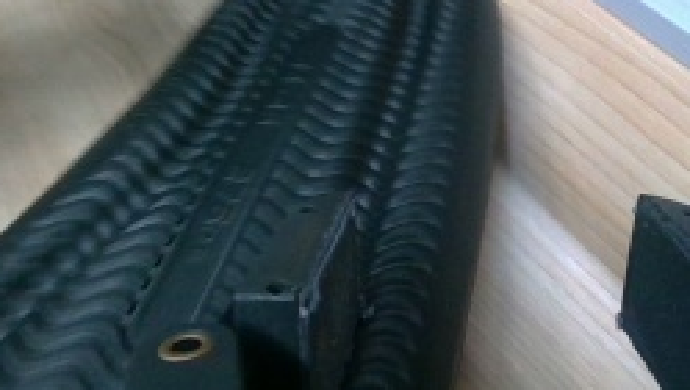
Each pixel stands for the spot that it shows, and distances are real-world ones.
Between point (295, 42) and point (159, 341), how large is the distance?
0.139 metres

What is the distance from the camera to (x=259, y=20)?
205 mm

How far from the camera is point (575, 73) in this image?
0.195 metres

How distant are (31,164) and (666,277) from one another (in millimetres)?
219

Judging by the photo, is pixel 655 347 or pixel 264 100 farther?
pixel 264 100

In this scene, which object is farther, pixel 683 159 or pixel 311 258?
pixel 683 159

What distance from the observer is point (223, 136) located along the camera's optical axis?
7.09 inches

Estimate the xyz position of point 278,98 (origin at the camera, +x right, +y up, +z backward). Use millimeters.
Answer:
(-18, 28, -181)

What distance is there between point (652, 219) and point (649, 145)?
0.101 m

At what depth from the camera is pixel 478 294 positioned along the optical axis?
6.46 inches

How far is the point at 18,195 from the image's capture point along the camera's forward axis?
0.743 ft

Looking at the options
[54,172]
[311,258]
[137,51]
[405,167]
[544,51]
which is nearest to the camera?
[311,258]

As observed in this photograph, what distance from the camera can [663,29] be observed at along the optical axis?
0.188m

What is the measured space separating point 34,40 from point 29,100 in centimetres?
3.6

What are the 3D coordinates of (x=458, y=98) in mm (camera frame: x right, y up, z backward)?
(32, 27, -169)

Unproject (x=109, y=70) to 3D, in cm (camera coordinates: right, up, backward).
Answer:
(-9.0, 4.8, -25.2)

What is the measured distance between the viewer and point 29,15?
0.930 ft

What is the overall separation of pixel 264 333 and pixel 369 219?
0.069 metres

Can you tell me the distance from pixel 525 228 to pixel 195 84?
0.357ft

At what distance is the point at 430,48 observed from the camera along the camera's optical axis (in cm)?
18.0

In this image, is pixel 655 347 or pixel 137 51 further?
pixel 137 51

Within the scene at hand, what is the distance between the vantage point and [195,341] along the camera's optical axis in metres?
0.070

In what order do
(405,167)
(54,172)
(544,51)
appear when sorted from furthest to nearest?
(54,172)
(544,51)
(405,167)
